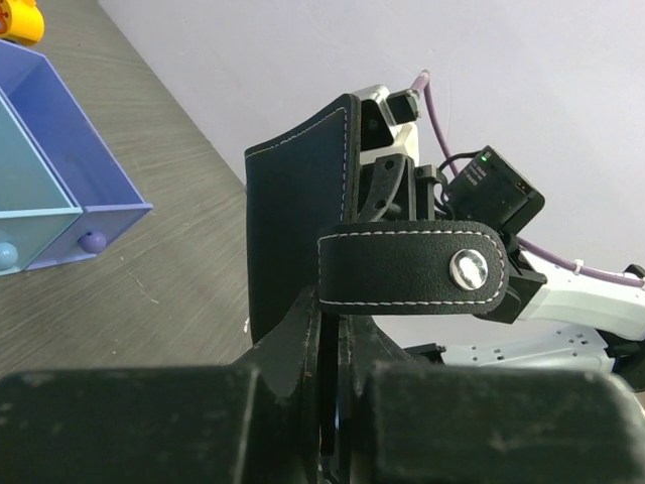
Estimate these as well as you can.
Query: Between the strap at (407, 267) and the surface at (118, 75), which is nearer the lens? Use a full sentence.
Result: For the surface at (118, 75) versus the strap at (407, 267), closer to the camera is the strap at (407, 267).
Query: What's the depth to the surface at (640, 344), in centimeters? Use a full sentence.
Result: From the lens, the surface at (640, 344) is about 46.9 centimeters away.
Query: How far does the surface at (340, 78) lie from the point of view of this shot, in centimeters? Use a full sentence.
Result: The range from the camera to the surface at (340, 78) is 71.4 centimeters.
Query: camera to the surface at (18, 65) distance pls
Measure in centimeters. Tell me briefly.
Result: The surface at (18, 65) is at a depth of 37.2 centimeters.
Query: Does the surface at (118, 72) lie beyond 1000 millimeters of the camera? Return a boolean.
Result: False
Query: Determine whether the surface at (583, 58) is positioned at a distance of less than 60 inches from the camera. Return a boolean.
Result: True
